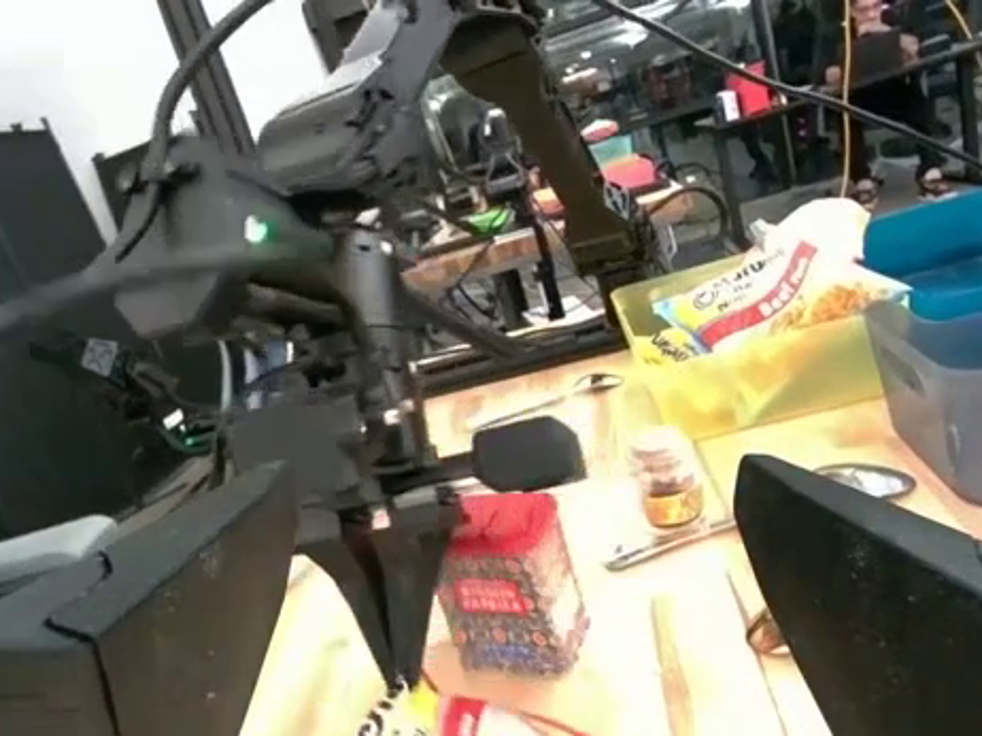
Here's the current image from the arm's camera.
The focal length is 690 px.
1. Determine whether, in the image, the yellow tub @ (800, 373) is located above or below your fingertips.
The yellow tub @ (800, 373) appears above the fingertips in the image.
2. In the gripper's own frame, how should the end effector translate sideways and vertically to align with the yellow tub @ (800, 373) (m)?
Shift 0.22 metres right and 0.11 metres down.
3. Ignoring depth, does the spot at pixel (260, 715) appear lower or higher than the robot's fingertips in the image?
The spot at pixel (260, 715) is lower in the image.
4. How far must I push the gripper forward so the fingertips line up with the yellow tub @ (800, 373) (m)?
Roughly 0.36 metres ahead of the tips.
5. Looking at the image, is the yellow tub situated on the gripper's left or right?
Right, judging by the image.
